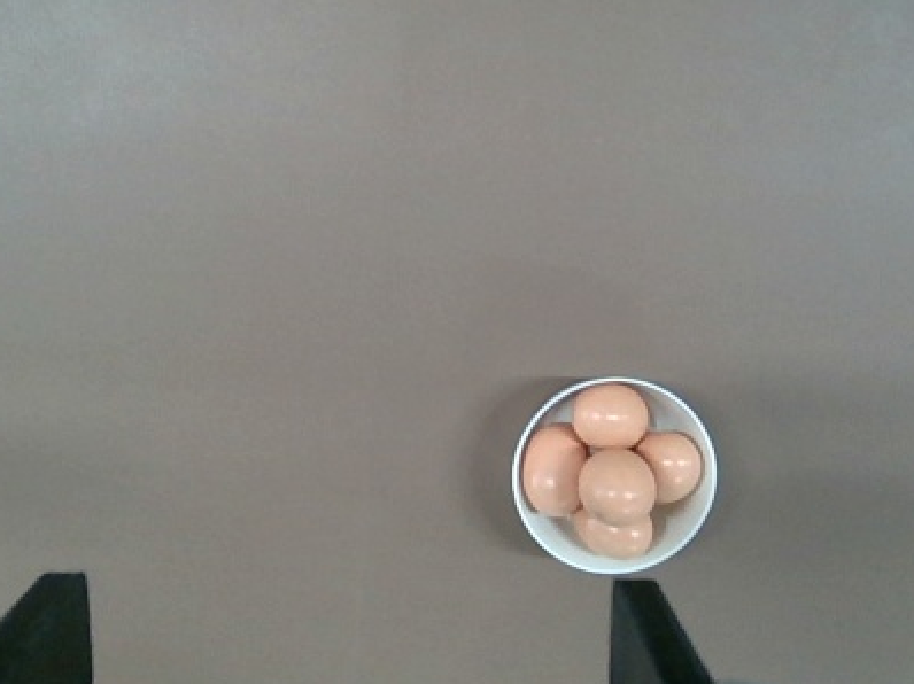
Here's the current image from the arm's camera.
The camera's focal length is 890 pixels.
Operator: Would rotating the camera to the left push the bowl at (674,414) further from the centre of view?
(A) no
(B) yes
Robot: B
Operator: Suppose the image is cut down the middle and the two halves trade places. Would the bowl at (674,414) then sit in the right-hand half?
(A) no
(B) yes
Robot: A
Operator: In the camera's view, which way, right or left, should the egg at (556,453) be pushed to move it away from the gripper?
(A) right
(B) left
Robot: A
